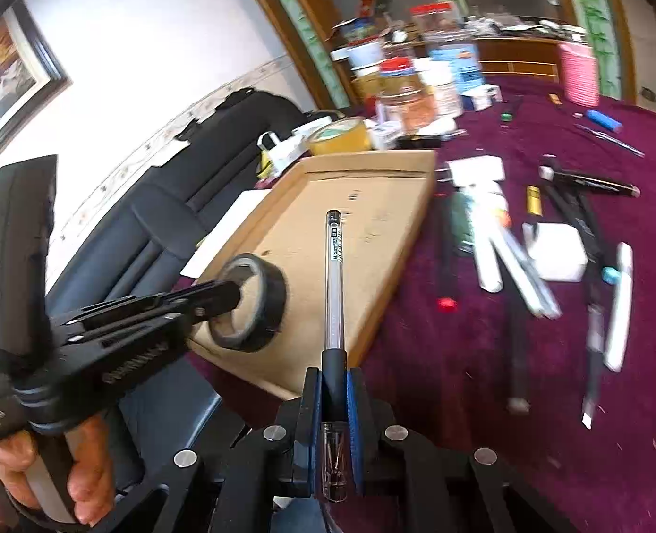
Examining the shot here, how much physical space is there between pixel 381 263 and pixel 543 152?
30.3 centimetres

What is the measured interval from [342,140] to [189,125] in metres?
1.21

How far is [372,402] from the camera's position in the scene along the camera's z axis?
9.2 centimetres

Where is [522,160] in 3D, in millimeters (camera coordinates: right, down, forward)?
(256, -150, 306)

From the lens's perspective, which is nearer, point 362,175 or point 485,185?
point 485,185

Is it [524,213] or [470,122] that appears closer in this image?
[524,213]

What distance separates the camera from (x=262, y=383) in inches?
6.99

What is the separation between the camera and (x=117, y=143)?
1.04 metres

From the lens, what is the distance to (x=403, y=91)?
0.39m

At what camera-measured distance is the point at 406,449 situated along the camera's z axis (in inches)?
2.59

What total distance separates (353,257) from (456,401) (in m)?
0.17

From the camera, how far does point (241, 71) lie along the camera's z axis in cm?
142.1

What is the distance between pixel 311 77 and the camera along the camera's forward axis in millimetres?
1534

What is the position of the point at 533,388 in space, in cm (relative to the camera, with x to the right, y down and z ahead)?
(13.9, 7.8, 14.6)

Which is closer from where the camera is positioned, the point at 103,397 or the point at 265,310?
the point at 103,397

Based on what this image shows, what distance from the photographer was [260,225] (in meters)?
0.38

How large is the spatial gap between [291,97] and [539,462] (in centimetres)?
205.0
